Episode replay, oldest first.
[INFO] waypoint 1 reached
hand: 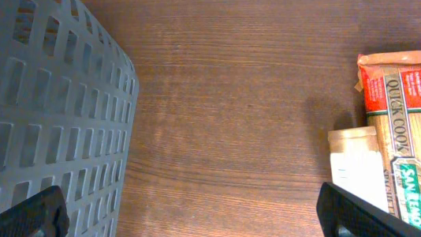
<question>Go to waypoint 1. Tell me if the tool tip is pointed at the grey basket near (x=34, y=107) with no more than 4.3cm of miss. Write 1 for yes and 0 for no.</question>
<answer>0</answer>
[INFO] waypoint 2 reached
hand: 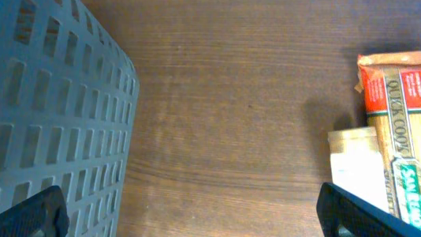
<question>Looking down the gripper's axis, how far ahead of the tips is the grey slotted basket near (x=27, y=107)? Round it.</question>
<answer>7cm</answer>
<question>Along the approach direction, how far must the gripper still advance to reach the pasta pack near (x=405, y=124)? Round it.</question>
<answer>17cm</answer>
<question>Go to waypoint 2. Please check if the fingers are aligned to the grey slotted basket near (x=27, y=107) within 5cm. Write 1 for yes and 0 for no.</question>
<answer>0</answer>
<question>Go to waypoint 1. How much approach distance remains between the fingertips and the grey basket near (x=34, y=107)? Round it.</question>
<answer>7cm</answer>
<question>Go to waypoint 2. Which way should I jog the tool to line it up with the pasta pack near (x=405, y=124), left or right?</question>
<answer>Right</answer>
